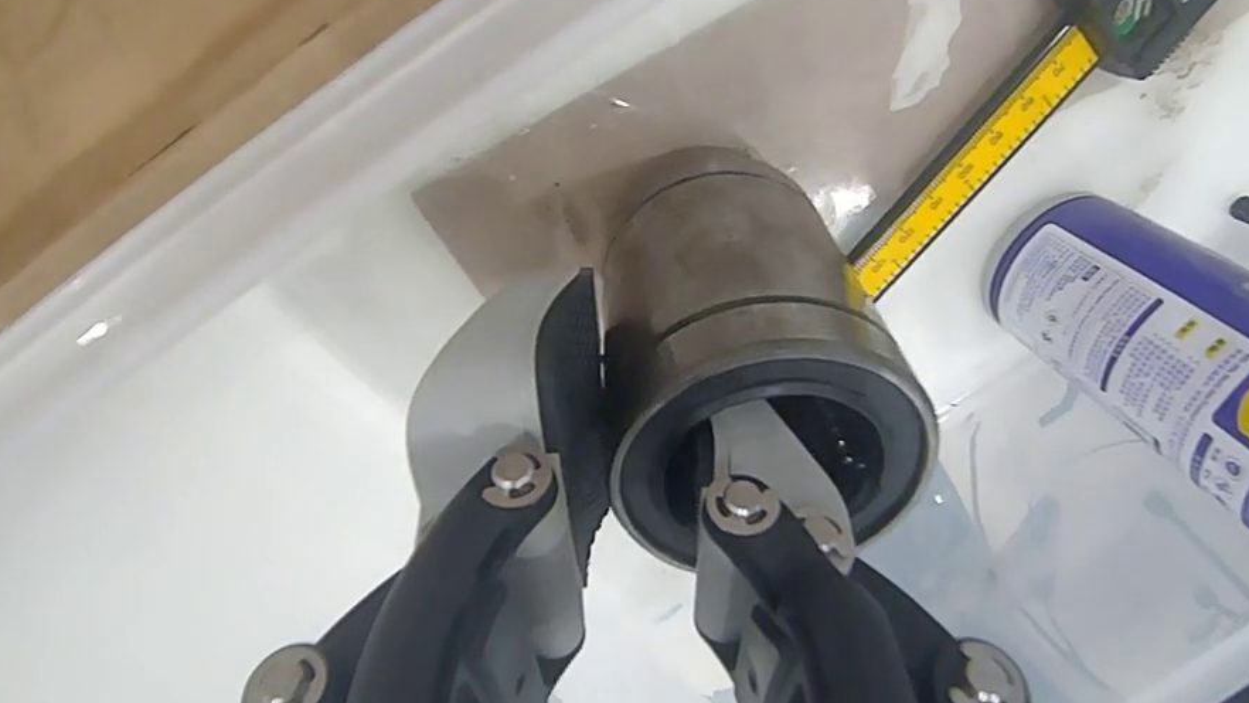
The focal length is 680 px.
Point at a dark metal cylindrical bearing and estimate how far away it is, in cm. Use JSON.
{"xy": [734, 298], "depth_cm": 11.4}
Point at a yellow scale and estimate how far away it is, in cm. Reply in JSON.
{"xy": [999, 132], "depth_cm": 15.9}
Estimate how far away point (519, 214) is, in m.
0.152
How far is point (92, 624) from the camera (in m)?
0.184
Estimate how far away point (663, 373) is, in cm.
11.0
